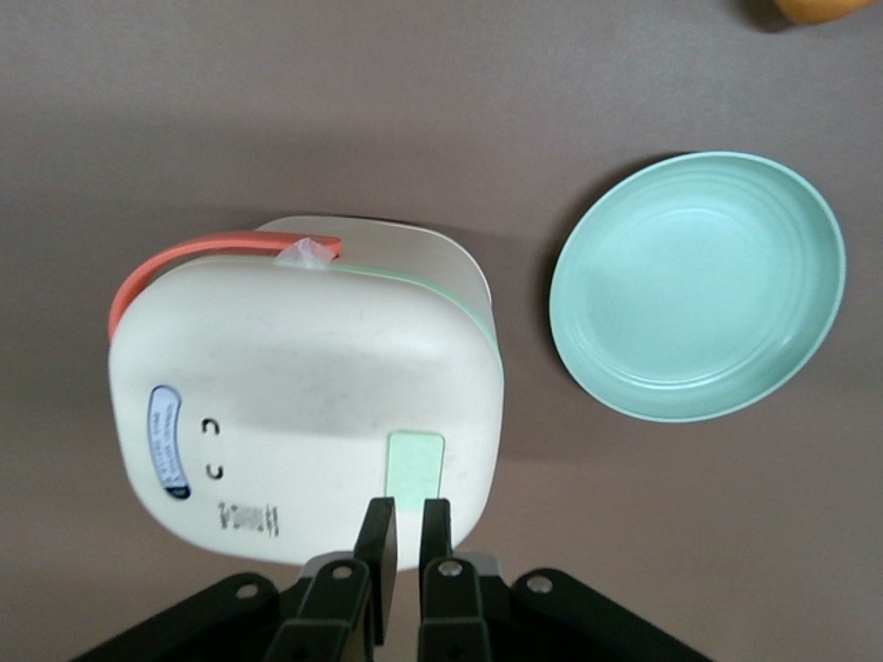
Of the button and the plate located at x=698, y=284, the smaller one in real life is the button.
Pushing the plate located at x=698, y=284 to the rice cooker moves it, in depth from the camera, closer
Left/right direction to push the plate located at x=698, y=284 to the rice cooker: left.
